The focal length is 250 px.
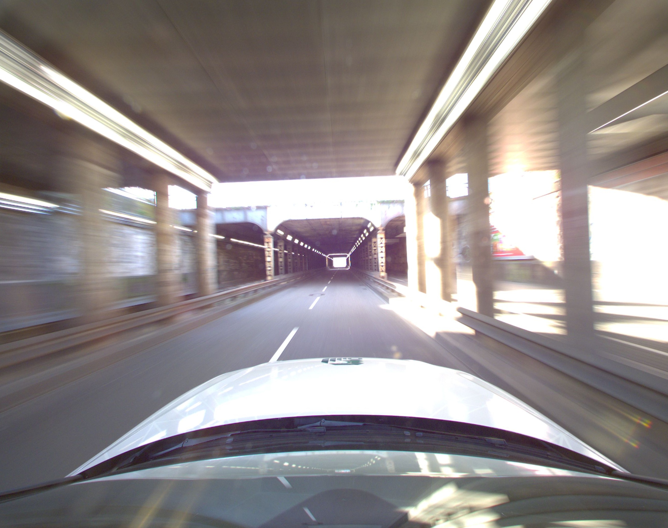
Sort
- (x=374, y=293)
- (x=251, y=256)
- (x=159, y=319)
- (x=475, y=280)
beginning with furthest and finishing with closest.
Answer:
(x=251, y=256), (x=374, y=293), (x=159, y=319), (x=475, y=280)

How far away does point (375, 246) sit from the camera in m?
20.7

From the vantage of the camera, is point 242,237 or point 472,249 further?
point 242,237

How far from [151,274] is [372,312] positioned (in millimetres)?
6414

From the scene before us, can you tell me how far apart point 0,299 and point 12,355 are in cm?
789

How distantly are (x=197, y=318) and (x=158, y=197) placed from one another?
3.51 metres

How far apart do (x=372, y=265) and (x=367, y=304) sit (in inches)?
586

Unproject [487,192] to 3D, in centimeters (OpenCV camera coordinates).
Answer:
(280, -130, 468)

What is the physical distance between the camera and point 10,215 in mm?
8505

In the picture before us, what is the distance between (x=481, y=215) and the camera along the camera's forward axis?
470cm

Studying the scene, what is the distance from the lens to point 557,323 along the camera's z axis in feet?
9.45

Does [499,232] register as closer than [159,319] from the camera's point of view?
Yes

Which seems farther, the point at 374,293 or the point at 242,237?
the point at 242,237

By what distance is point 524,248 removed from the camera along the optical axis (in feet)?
39.3

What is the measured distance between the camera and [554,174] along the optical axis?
2843 millimetres

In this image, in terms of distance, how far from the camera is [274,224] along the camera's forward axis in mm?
17563

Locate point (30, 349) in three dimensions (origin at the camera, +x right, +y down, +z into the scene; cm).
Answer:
(-440, 123, 356)

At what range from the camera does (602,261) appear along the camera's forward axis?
2.68 meters

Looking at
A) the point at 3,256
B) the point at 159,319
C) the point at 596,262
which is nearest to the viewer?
the point at 596,262

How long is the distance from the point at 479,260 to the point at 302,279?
22441 millimetres

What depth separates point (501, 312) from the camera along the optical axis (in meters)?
4.77

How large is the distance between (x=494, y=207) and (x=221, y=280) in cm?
2261

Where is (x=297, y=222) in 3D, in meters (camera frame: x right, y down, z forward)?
(-2.99, -2.87, 18.06)
